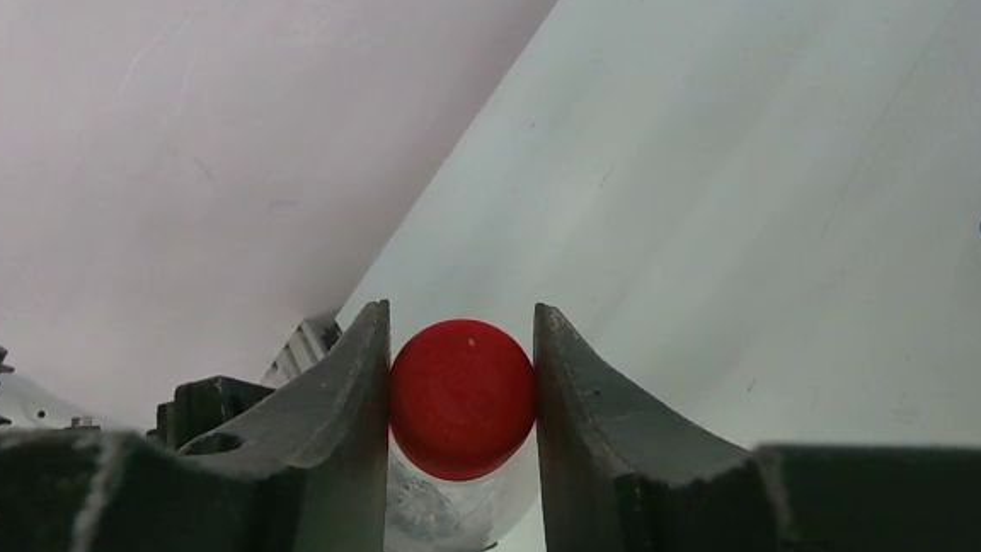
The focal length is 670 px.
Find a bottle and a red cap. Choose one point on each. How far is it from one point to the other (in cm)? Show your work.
Bottle: at (460, 452), depth ≈ 12.9 cm
Red cap: at (460, 375), depth ≈ 13.2 cm
Difference in the image plane ≈ 1.4 cm
Depth difference = 13.2 - 12.9 = 0.3 cm
Straight-line distance = sqrt(difference in the image plane^2 + depth difference^2) = sqrt(1.4^2 + 0.3^2) = 1.4 cm
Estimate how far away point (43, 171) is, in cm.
66.5
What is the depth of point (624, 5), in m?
0.708
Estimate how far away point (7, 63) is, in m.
0.616
